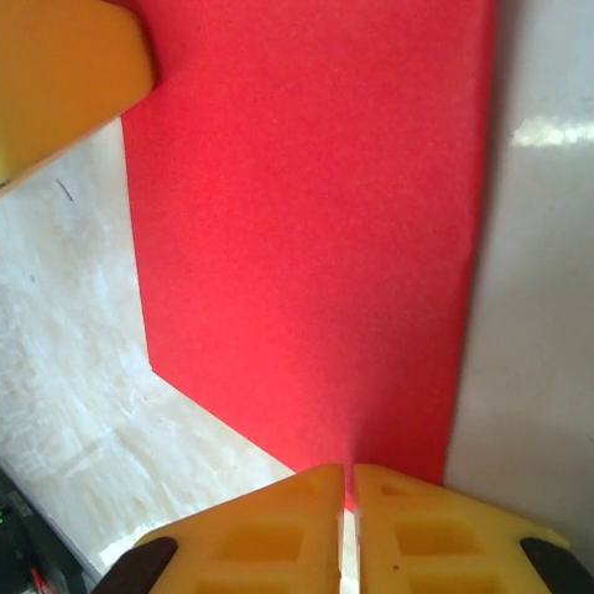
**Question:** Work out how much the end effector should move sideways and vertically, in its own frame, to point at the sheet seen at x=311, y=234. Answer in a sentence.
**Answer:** To line the gripper up with the sheet seen at x=311, y=234 in its own frame, it should move 0.3 in left and 1.9 in up.

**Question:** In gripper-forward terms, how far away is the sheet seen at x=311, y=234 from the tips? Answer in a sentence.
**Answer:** The along-axis distance from the fingertips to the sheet seen at x=311, y=234 works out to 0.3 in.

